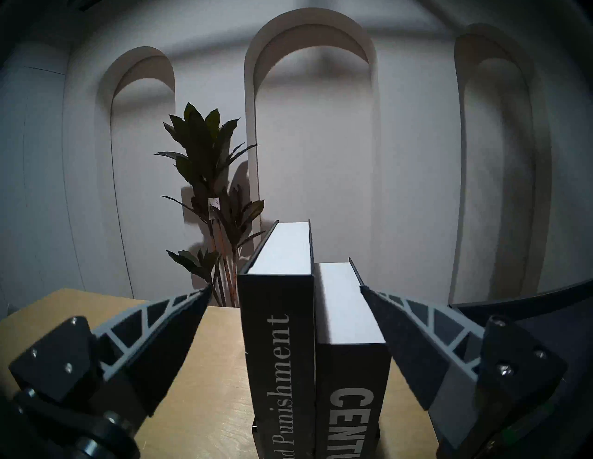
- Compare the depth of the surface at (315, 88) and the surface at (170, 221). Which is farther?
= surface at (170, 221)
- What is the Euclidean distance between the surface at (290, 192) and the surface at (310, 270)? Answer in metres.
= 1.50
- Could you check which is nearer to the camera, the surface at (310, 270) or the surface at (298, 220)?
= surface at (310, 270)
